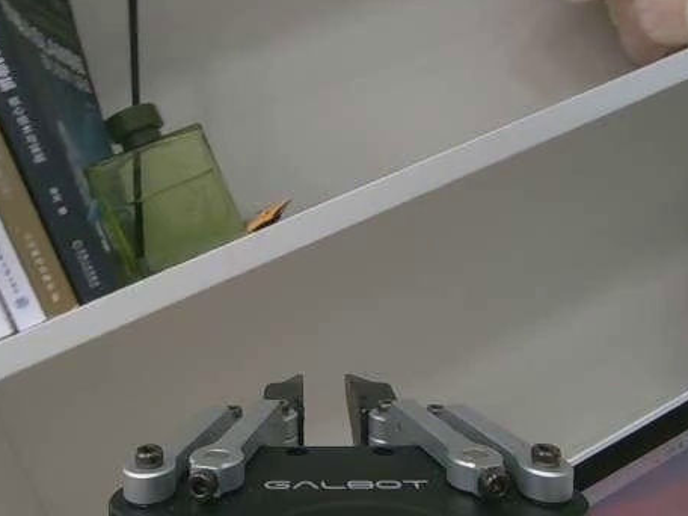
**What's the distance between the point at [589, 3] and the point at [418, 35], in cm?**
19.4

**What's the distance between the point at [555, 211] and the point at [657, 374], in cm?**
21.6

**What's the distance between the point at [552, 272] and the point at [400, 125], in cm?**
22.3

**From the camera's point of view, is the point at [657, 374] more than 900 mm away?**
no

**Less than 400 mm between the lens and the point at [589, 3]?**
no

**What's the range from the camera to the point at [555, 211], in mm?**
638

